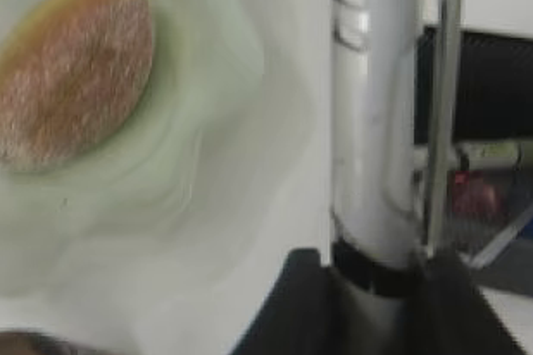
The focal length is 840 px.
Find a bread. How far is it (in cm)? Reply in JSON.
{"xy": [64, 81], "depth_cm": 40.7}
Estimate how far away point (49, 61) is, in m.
0.404
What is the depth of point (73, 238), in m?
0.422
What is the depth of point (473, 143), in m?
0.331
